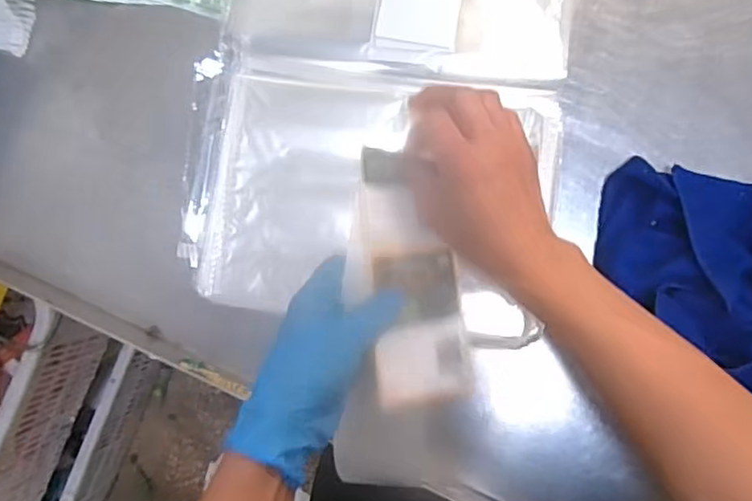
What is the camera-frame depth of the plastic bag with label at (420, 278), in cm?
41.6
